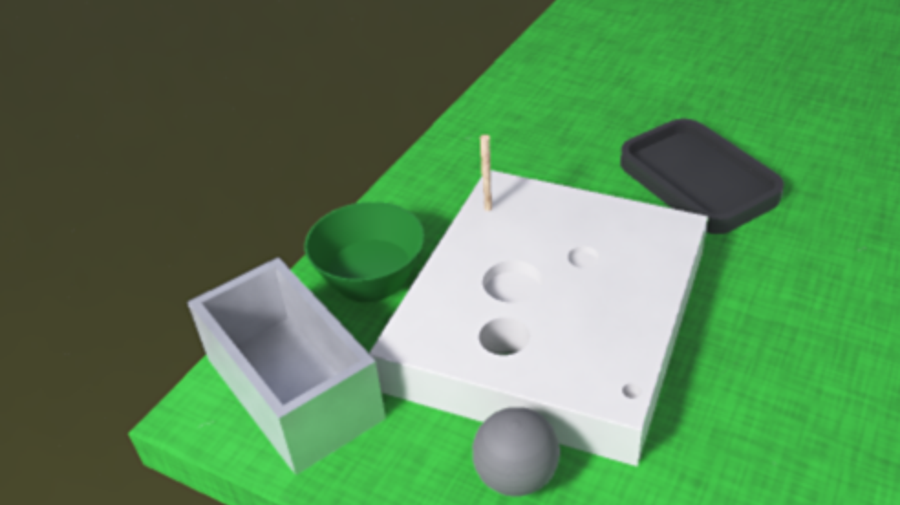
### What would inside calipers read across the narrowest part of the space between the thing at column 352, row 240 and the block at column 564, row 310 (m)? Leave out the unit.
0.008

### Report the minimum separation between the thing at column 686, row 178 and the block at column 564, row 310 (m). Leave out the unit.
0.018

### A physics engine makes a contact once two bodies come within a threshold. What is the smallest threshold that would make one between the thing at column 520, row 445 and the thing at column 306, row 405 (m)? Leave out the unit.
0.054

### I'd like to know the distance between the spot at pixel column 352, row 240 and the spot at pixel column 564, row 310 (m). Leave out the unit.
0.147

